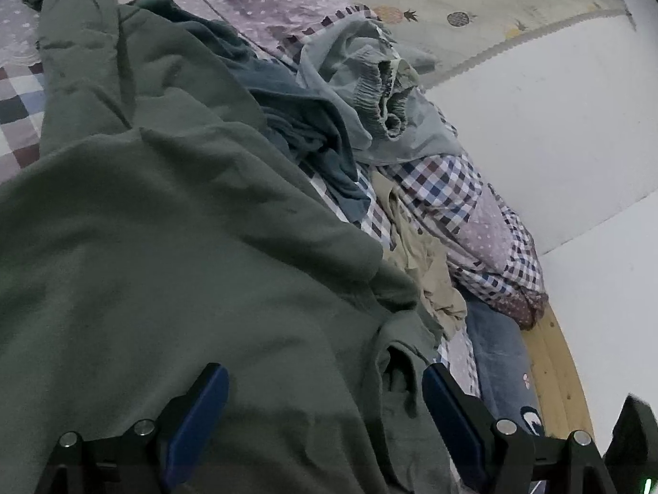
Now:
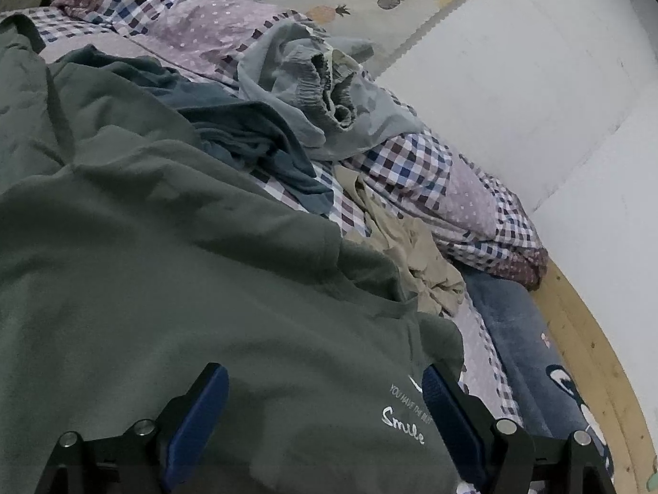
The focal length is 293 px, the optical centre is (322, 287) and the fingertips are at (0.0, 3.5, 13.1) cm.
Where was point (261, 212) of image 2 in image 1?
[319, 220]
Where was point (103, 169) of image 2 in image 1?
[175, 141]
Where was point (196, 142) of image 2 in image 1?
[262, 128]
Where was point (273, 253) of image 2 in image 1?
[315, 259]
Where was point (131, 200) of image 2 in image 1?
[193, 178]
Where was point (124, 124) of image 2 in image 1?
[191, 89]
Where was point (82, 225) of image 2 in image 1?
[142, 199]
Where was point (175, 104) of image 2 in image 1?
[246, 81]
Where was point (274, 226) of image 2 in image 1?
[327, 237]
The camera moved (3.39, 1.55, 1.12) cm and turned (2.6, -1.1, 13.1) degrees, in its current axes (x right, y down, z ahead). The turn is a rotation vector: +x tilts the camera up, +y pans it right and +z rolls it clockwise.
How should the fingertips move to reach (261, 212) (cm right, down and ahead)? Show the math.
In image 1: (319, 220)
Lens distortion: small
Corrected for the turn = (319, 220) rotated by (-2.6, 1.1, -13.1) degrees = (311, 236)
Shift in x = 311 - 261 = 50 px
Pixels from centre = 311 - 322 = -11 px
Depth = (focal length * move right - pixels from centre * move ahead) / shift = (293 * 3.39 - (-11) * 1.12) / 50 = (993.27 - (-12.32)) / 50 = 1005.59 / 50 = 20.1 cm
Right of the camera: about -4.4 cm
Down from the camera: about -5.4 cm
Offset = (right, down, depth) - fingertips = (-4.4, -5.4, 20.1) - (0.0, 3.5, 13.1) = (-4.4, -8.9, 7.0) cm
Between the fingers? no
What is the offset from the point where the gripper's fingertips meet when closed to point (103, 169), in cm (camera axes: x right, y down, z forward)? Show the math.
In image 1: (175, 141)
Lens distortion: too large to triangulate
Depth: about 12.6 cm
Right of the camera: about -12.9 cm
Down from the camera: about -7.0 cm
Offset = (right, down, depth) - fingertips = (-12.9, -7.0, 12.6) - (0.0, 3.5, 13.1) = (-12.9, -10.5, -0.5) cm
Between the fingers? no
